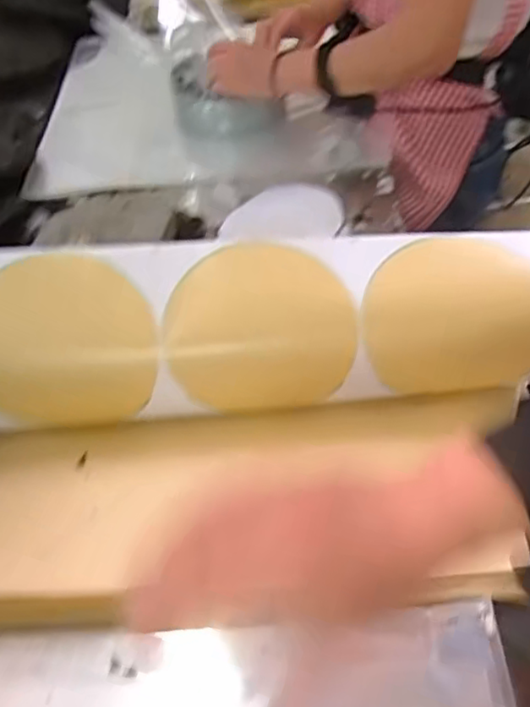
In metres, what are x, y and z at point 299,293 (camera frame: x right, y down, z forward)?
(0.030, -0.049, 0.517)

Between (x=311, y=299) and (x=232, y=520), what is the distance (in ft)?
0.897

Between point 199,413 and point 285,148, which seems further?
point 285,148

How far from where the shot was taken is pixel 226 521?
0.281 meters

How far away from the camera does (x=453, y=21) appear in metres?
0.733

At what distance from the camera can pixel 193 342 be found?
51.3cm

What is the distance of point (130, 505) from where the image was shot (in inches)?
18.45

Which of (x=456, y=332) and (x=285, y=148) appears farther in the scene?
(x=285, y=148)

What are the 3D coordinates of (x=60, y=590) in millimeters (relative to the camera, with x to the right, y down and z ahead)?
(-140, 163, 413)

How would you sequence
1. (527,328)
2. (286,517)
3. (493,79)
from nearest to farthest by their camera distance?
(286,517), (527,328), (493,79)

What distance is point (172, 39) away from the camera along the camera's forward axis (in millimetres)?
1097

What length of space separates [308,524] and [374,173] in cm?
66.2

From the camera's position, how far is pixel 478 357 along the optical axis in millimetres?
508

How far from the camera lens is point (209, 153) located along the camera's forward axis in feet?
3.230

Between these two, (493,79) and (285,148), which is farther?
(285,148)

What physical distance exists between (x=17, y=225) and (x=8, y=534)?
0.461 metres

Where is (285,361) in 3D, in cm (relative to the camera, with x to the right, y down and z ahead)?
(1.8, 0.8, 53.0)

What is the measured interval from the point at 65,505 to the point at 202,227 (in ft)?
1.388

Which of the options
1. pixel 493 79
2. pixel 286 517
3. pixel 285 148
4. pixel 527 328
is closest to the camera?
pixel 286 517

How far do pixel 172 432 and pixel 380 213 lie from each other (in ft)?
1.371

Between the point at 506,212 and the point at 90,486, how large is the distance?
836 mm

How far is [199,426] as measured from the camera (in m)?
0.528

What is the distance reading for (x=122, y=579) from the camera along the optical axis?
1.372ft
